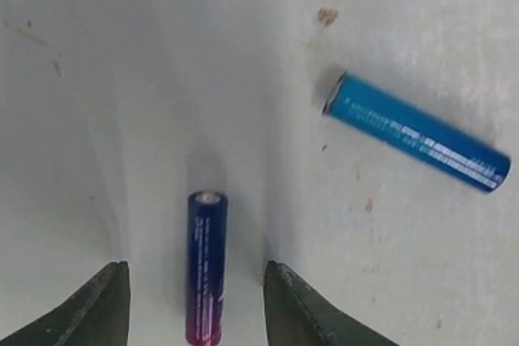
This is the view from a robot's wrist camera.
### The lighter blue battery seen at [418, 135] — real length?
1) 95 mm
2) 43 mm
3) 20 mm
2

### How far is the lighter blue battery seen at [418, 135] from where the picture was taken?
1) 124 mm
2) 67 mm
1

